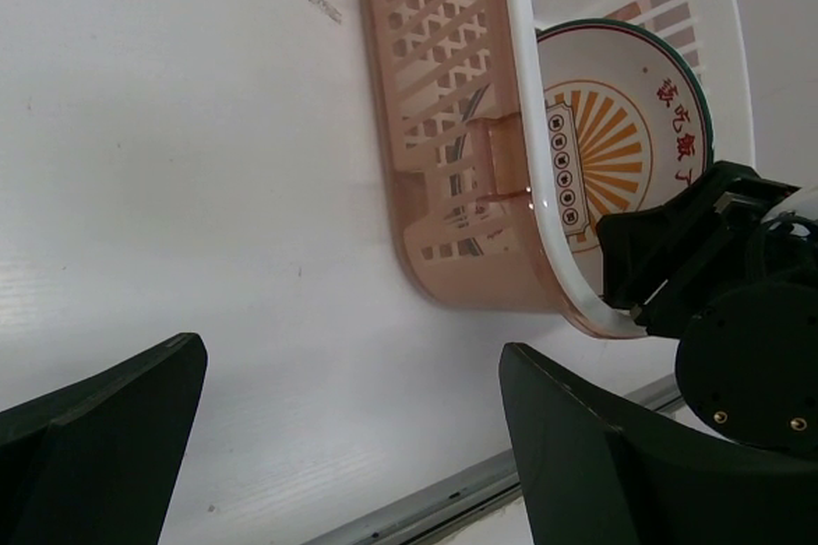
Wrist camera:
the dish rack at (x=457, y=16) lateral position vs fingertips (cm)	5.7 to the right
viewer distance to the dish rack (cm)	33.6
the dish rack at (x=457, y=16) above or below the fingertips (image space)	above
